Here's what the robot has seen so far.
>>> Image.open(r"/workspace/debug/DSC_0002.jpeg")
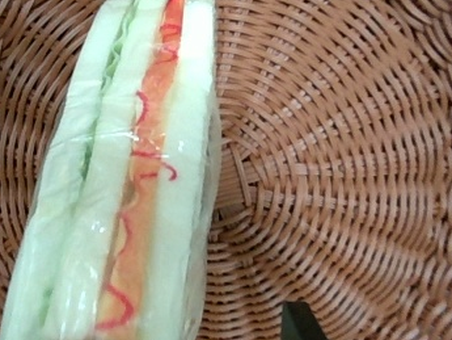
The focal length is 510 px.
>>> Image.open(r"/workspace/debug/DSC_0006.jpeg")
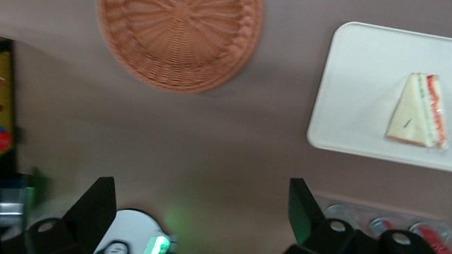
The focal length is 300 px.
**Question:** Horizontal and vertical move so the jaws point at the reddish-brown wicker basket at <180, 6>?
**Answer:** left: 7.1 centimetres, up: 13.7 centimetres

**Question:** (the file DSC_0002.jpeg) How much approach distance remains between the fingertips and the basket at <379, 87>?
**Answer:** approximately 6.9 centimetres

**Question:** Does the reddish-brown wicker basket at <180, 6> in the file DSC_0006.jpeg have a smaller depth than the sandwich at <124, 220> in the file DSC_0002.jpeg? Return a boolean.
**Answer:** false

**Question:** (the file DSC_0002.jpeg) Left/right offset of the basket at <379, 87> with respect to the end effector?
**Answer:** right: 10.2 centimetres

